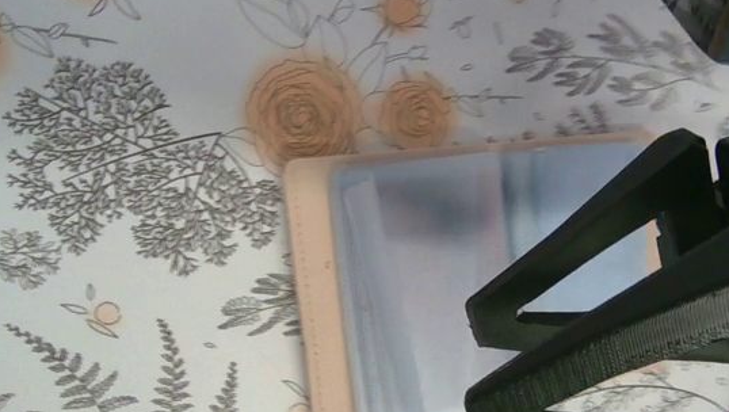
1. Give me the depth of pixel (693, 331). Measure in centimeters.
9.8 cm
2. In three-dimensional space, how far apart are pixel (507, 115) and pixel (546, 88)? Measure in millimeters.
21 mm
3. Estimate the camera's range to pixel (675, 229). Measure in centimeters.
15.1 cm
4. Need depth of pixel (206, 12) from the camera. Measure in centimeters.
19.7 cm
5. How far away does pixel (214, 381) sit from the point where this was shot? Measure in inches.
7.8 in
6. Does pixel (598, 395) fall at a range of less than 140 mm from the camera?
no
